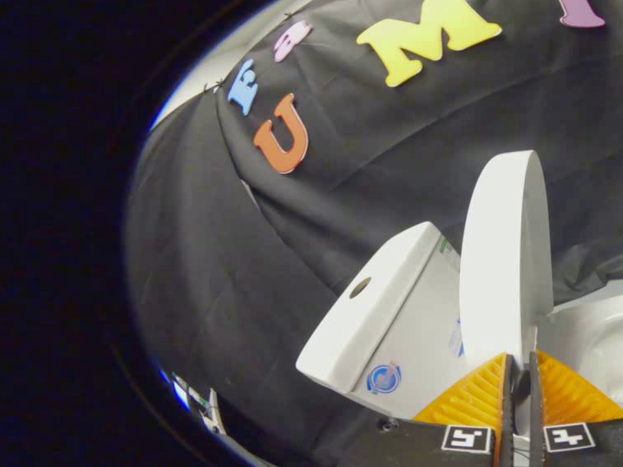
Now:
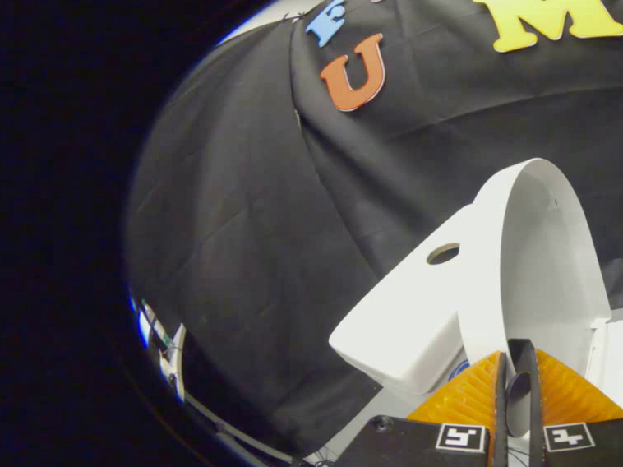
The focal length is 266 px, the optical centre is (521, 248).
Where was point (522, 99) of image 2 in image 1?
[427, 124]
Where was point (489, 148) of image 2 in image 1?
[417, 177]
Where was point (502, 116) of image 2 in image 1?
[415, 144]
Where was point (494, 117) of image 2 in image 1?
[409, 147]
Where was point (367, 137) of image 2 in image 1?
[311, 193]
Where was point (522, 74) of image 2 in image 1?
[420, 101]
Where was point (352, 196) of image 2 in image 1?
[317, 248]
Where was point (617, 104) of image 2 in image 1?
[515, 101]
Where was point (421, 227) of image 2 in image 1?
hidden
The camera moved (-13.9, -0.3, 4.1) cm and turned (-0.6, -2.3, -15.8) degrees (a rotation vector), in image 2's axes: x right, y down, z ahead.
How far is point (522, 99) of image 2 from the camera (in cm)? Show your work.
Same point in image 1: (427, 124)
Lens distortion: too large to triangulate
Estimated depth ≈ 68.3 cm
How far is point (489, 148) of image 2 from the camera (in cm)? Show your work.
Same point in image 1: (417, 177)
Lens distortion: too large to triangulate
Estimated depth ≈ 80.5 cm
